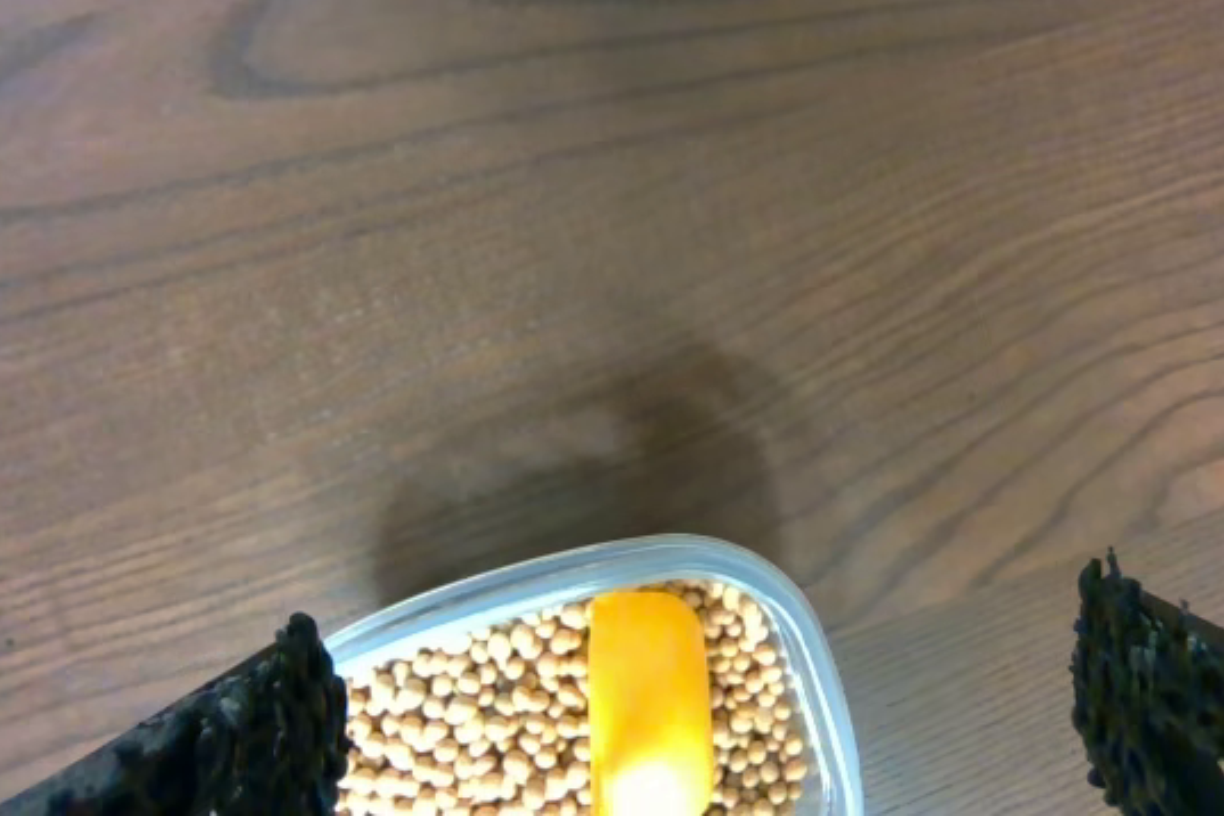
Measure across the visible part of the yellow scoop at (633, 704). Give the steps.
Real size ≈ 3.1 cm
Edges: (589, 704), (710, 704)
Size in pixels = 710 - 589 = 121 px
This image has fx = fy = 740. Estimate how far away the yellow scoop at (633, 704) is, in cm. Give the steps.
Depth = focal length × real size / size in pixels = 740 × 3.1 / 121 = 19.0 cm
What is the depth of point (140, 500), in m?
0.256
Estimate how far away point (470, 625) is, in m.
0.200
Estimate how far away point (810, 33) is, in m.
0.268
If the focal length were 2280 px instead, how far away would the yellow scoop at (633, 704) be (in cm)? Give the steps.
Depth = focal length × real size / size in pixels = 2280 × 3.1 / 121 = 58.4 cm
